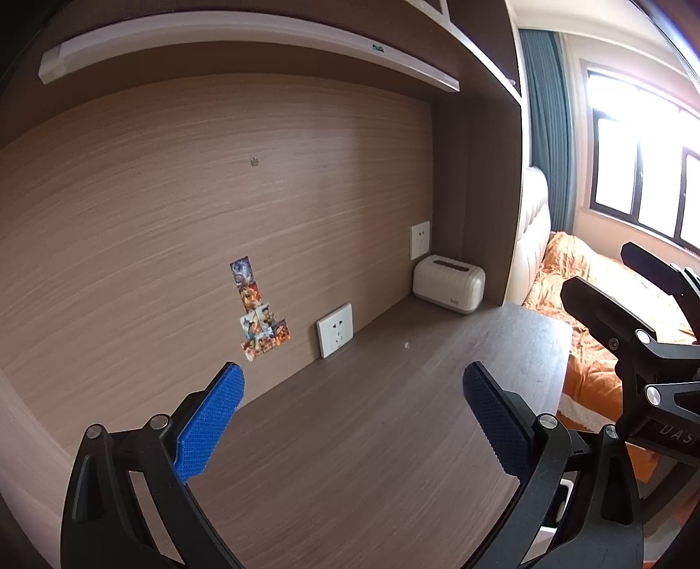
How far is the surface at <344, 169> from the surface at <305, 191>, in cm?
Roughly 8.6 cm.
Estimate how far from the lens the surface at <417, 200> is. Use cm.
Somewhere near 59.7 cm.
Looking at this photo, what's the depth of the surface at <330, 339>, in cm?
Somewhere near 50.5 cm.
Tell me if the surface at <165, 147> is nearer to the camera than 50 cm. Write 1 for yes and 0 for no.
1
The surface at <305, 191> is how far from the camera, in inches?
I'd say 14.8 in.
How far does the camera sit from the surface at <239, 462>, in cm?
Its depth is about 31.4 cm.
